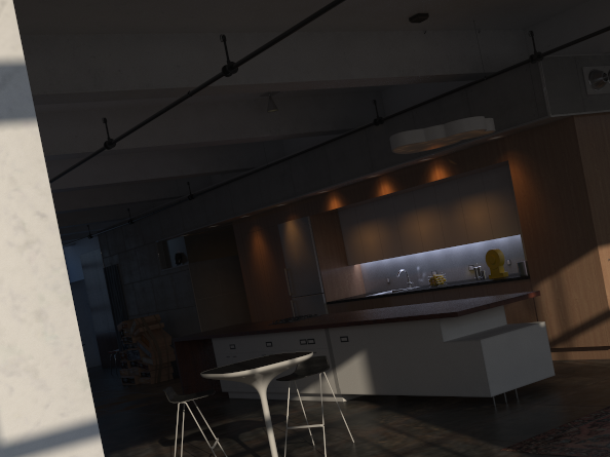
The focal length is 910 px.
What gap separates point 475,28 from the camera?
10.5 meters

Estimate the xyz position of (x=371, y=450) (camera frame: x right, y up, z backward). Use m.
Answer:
(0.57, -1.89, -7.66)

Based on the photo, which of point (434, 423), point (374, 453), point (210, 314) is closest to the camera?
point (374, 453)

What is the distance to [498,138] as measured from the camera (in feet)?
35.1

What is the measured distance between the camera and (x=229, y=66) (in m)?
7.42

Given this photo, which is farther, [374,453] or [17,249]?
[374,453]

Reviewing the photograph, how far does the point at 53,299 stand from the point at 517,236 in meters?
10.6

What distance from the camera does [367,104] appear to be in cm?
1327

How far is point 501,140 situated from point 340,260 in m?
4.54

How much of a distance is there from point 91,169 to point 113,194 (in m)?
3.21

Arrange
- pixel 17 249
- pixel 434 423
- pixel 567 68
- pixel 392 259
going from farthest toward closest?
pixel 392 259 > pixel 567 68 > pixel 434 423 > pixel 17 249

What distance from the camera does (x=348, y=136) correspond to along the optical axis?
492 inches

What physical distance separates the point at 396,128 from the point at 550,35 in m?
2.20

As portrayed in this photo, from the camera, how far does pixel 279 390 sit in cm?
1176

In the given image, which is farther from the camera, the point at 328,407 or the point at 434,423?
the point at 328,407

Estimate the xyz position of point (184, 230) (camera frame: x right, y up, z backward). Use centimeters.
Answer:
(-225, -5, -1721)

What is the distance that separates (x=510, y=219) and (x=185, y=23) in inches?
206

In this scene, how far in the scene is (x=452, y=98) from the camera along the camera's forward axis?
35.0 feet

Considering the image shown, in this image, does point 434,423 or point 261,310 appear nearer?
point 434,423

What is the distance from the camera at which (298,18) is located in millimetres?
8771

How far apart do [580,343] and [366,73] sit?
12.7 ft

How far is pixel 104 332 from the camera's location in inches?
968

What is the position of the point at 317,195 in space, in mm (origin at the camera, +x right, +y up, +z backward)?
(204, 506, -14201)
